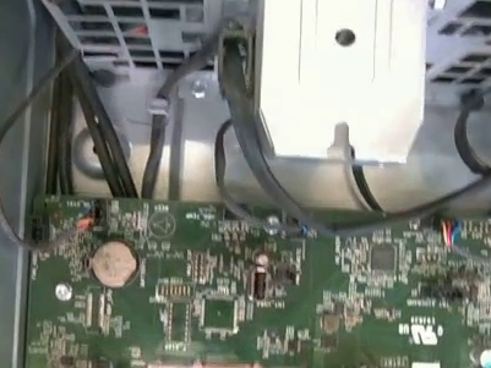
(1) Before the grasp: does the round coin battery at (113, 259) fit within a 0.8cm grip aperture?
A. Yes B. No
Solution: B
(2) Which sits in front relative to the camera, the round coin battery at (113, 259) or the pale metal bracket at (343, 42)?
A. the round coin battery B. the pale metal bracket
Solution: B
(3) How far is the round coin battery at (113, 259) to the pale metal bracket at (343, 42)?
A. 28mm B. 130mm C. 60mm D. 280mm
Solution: B
